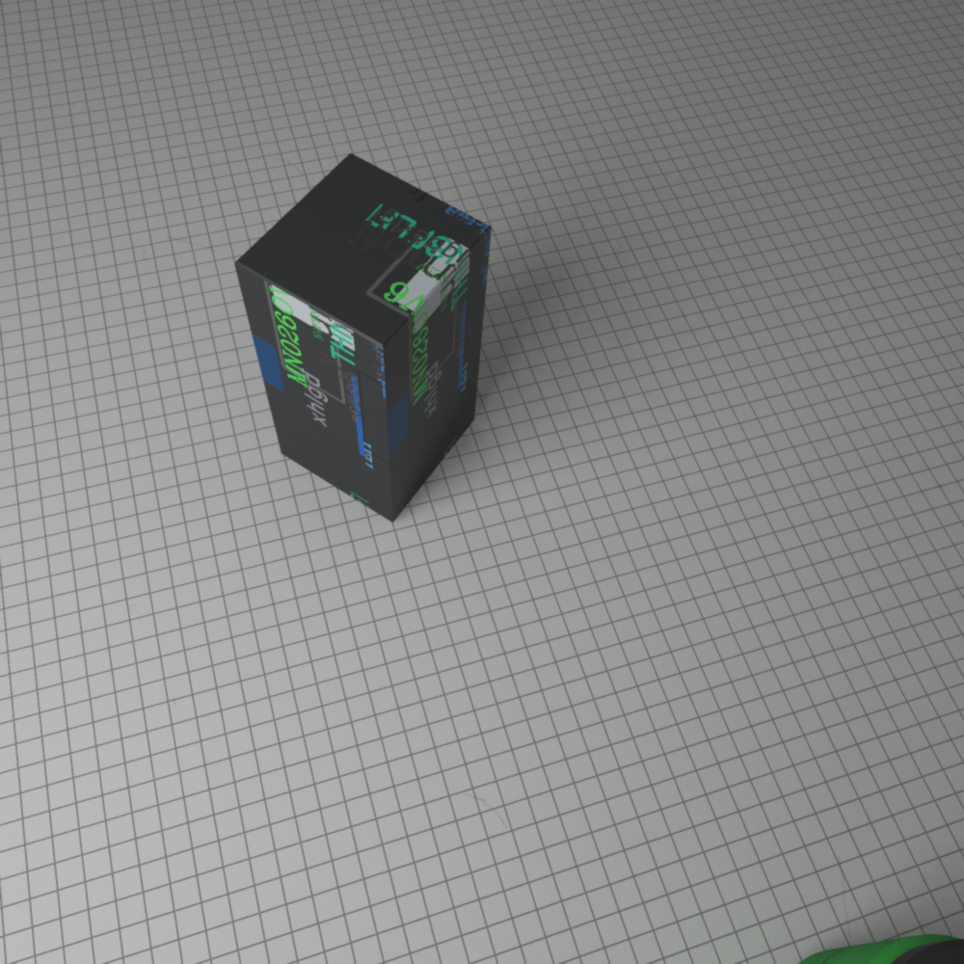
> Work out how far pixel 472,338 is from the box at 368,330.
0.085 m.
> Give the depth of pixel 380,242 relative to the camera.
0.352 m.
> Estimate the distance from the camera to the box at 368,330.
0.332 m.
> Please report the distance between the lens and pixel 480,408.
0.481 m.
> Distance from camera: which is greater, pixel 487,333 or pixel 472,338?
Pixel 487,333.
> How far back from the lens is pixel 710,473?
0.470 m.
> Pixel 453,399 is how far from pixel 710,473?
0.135 m.
